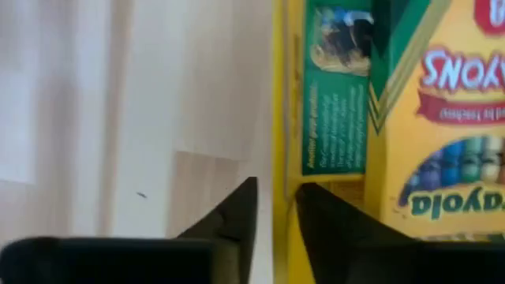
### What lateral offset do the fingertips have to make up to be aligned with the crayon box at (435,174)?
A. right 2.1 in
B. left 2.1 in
A.

